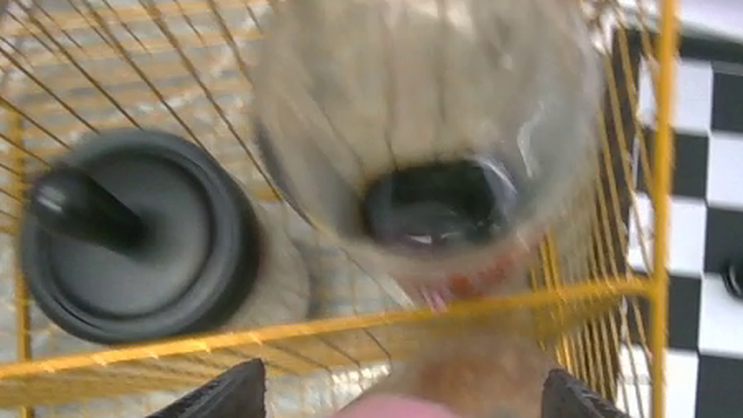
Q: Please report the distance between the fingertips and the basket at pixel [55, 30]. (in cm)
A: 30.8
